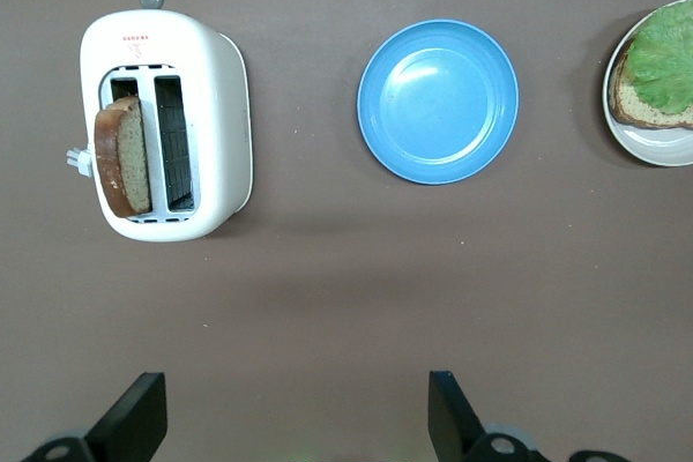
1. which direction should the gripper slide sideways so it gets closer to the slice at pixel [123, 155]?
left
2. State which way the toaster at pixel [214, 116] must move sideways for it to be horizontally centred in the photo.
right
